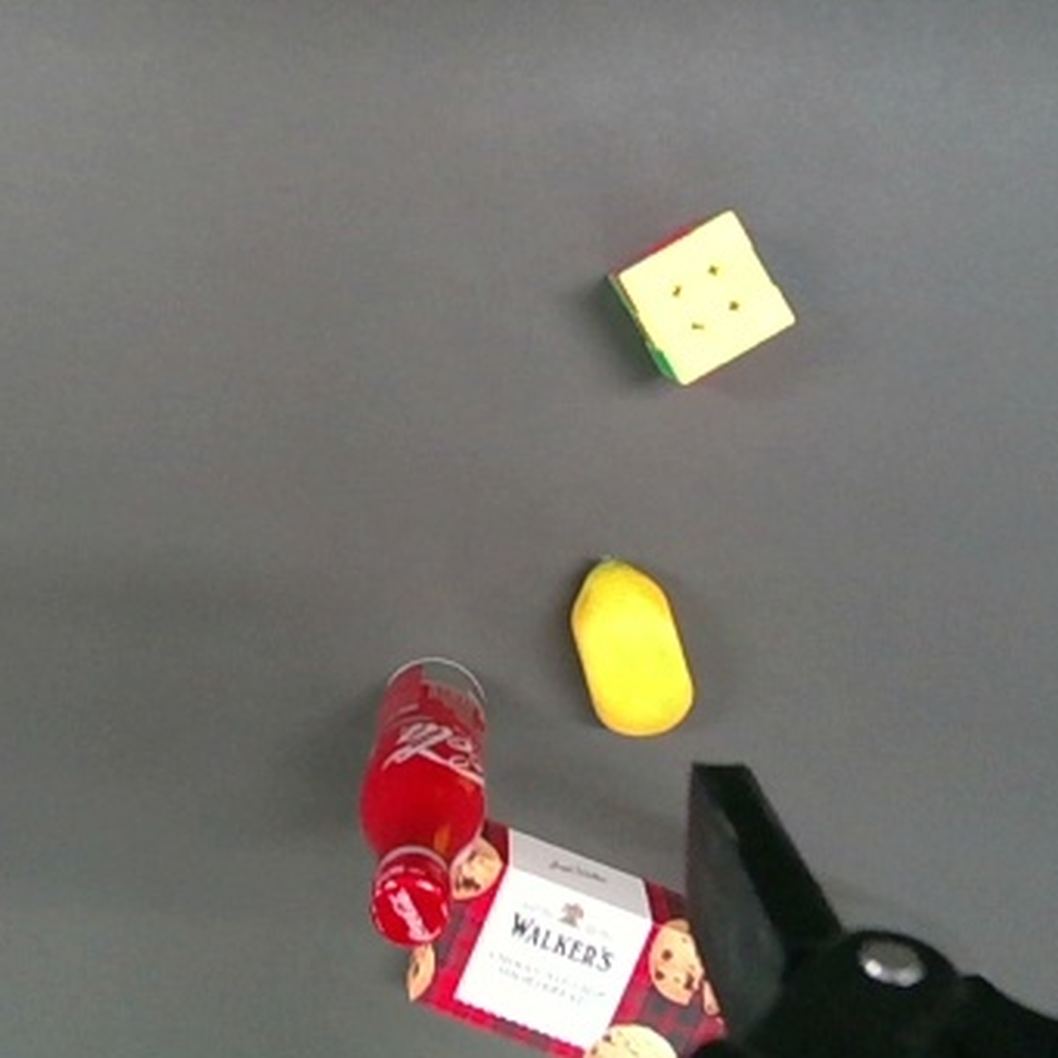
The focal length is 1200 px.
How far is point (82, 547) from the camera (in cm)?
60.0
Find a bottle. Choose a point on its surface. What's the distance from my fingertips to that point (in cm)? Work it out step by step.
Where the fingertips would meet: at (324, 787), depth: about 15.5 cm
Bottle: at (423, 802), depth: about 45.9 cm
Forward = object depth - fingertip depth = 45.9 - 15.5 = 30.4 cm
Right of the fingertips: about 1.9 cm
Down from the fingertips: about 11.0 cm
Total distance = sqrt(forward^2 + right^2 + down^2) = sqrt(30.4^2 + 1.9^2 + 11.0^2) = 32.4 cm
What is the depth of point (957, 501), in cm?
57.5
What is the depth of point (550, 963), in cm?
56.6
